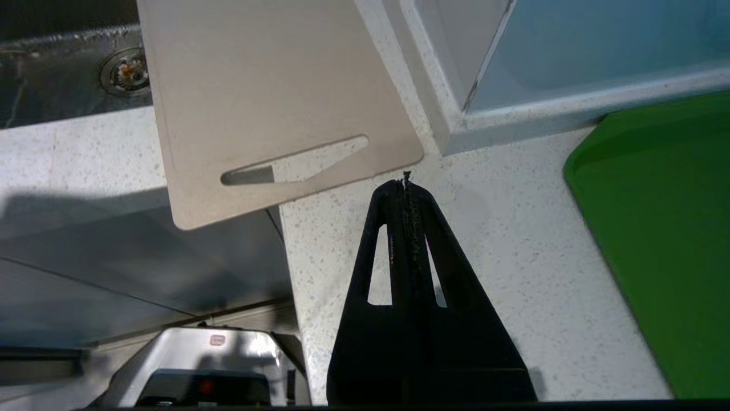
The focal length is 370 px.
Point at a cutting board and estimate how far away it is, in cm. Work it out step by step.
Position in the image: (270, 79)
Edges: (156, 116), (388, 75)
Size in the image = sqrt((388 - 156)^2 + (116 - 75)^2) = 236 px
True size ≈ 24.6 cm
Depth = focal length * true size / size in the image = 370 * 24.6 / 236 = 38.6 cm
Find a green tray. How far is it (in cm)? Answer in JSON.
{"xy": [647, 169], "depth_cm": 37.7}
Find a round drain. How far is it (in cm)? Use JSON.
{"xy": [125, 76], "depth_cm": 67.5}
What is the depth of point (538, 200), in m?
0.355
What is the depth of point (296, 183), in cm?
35.1
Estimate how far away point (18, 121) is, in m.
0.627
